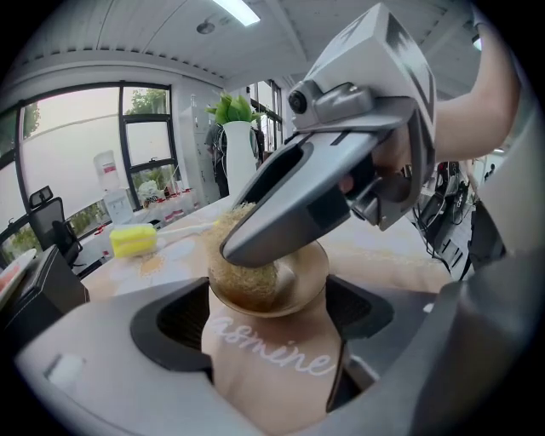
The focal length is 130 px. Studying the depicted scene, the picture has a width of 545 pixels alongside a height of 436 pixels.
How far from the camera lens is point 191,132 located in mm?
1700

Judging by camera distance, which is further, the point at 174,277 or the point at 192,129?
the point at 192,129

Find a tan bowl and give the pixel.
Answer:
(303, 278)

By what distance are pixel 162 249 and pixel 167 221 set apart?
2173 millimetres

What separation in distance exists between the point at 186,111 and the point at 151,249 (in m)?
2.584

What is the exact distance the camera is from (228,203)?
15.91 inches

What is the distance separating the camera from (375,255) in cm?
16.1

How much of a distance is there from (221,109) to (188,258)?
34.1 cm

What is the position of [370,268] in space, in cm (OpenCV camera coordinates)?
(14.2, 7.5, 14.3)

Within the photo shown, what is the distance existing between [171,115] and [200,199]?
1828 millimetres

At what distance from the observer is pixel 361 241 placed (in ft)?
0.648

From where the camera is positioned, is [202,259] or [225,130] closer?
[202,259]

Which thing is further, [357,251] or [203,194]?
[203,194]

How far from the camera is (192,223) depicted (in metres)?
0.294

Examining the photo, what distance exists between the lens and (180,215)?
6.569 ft

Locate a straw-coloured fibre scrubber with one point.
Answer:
(243, 276)

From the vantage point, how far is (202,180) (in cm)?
205.0

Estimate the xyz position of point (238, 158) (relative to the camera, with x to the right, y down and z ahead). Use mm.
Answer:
(-84, -154, 328)

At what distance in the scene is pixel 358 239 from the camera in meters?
0.203
